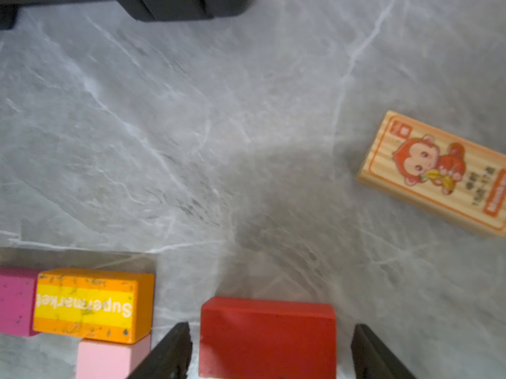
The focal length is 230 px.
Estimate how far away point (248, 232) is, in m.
0.12
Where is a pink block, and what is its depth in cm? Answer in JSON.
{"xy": [0, 299], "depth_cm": 12.2}
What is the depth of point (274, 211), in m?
0.12
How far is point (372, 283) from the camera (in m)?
0.11
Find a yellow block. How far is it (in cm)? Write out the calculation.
Pixel: (89, 303)
Endpoints: (35, 301), (152, 309)
Span in the image = √((152 - 35)² + (309 - 301)²) = 117 px
Physical span ≈ 6.0 cm
Distance = focal length · physical span / span in the image = 230 · 6.0 / 117 = 11.8 cm
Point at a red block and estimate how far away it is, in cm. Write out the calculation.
Pixel: (265, 341)
Endpoints: (200, 339), (336, 348)
Span in the image = √((336 - 200)² + (348 - 339)²) = 136 px
Physical span ≈ 5.9 cm
Distance = focal length · physical span / span in the image = 230 · 5.9 / 136 = 10.0 cm
